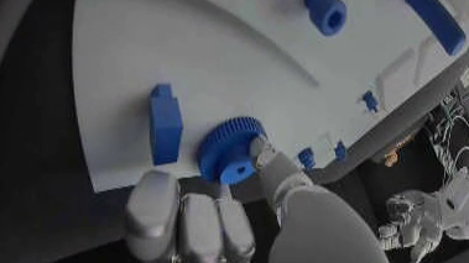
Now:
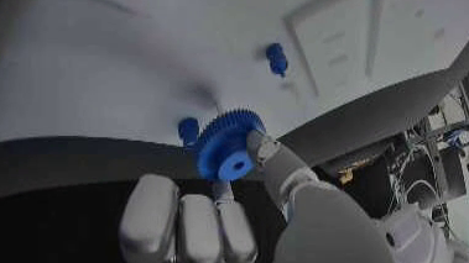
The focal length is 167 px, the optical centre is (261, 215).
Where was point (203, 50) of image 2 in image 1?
[334, 103]
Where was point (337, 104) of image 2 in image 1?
[393, 109]
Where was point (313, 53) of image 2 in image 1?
[388, 90]
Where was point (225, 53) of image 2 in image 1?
[343, 103]
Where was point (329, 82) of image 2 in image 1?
[392, 100]
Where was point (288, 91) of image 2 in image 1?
[367, 113]
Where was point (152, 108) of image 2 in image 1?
[291, 143]
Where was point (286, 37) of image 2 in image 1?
[374, 85]
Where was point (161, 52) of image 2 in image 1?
[314, 108]
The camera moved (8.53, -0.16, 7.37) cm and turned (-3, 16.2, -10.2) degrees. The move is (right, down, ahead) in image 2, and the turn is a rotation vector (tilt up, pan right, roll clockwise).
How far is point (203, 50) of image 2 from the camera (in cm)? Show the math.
In image 1: (334, 103)
Lens distortion: too large to triangulate
Depth ≈ 8.4 cm
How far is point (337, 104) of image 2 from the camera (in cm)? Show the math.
In image 1: (393, 109)
Lens distortion: too large to triangulate
Depth ≈ 20.4 cm
